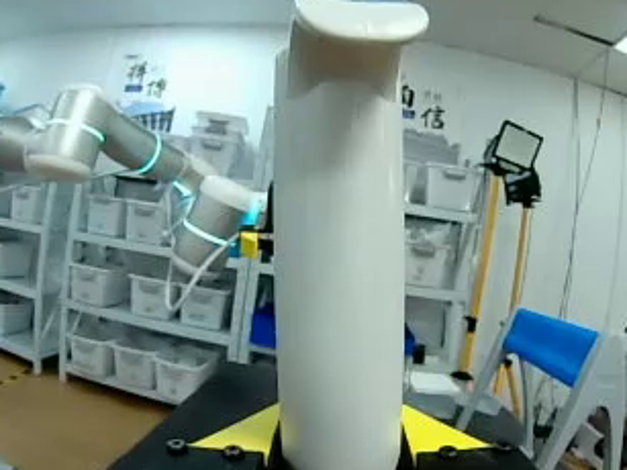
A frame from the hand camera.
<question>depth from camera for the spot at pixel [143, 266]
(Unit: metres) No need to be exact.</question>
<answer>2.8m</answer>
<question>depth from camera for the spot at pixel [438, 319]
(Unit: metres) No need to be exact.</question>
<answer>2.6m</answer>
<question>depth from camera for the spot at pixel [109, 191]
(Unit: metres) No need to be exact.</question>
<answer>2.8m</answer>
<question>depth from camera for the spot at pixel [256, 182]
(Unit: metres) No need to be exact.</question>
<answer>2.3m</answer>
<question>depth from camera for the spot at pixel [583, 72]
(Unit: metres) No need to be exact.</question>
<answer>2.5m</answer>
<question>depth from camera for the spot at pixel [568, 21]
(Unit: metres) No need to be exact.</question>
<answer>2.0m</answer>
<question>From this vantage point, how far off is the spot at pixel [139, 95] (metres)? No need to be exact.</question>
<answer>2.9m</answer>
<question>What distance is there between the spot at pixel [256, 182] and the spot at pixel [139, 95] (metres)? No need to be exact.</question>
<answer>1.4m</answer>
